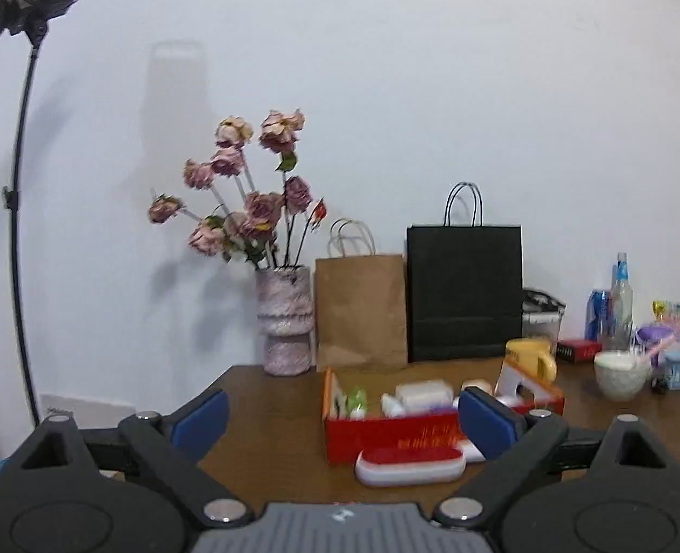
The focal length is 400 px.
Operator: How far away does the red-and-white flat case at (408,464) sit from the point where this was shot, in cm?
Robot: The red-and-white flat case at (408,464) sits about 43.0 cm away.
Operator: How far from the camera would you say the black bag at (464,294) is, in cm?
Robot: Its depth is about 85.2 cm.
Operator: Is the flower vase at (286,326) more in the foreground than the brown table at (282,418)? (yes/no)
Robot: no
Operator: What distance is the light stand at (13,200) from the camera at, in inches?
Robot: Roughly 26.3 in from the viewpoint.
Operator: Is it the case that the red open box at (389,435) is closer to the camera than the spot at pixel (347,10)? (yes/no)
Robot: yes
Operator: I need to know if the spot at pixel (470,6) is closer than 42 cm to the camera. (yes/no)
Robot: no
